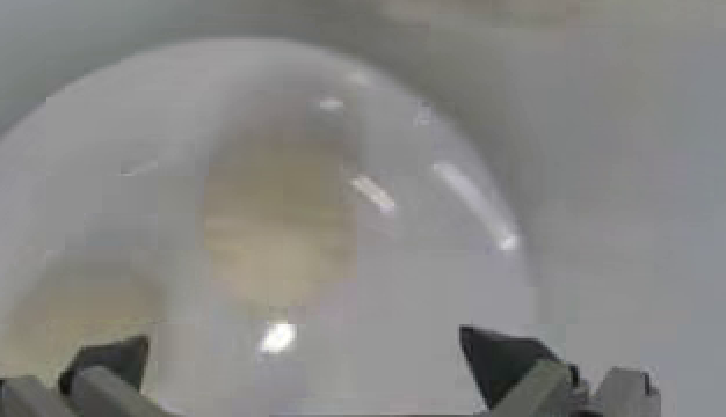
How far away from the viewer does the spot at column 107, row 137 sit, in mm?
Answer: 338 millimetres
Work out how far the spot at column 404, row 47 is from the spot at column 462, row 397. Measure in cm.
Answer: 18.9 centimetres
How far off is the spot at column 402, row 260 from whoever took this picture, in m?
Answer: 0.406 metres
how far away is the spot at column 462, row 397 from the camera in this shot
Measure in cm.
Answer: 42.1 centimetres
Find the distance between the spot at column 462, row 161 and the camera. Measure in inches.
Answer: 15.8 inches
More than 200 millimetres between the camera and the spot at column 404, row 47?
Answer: yes
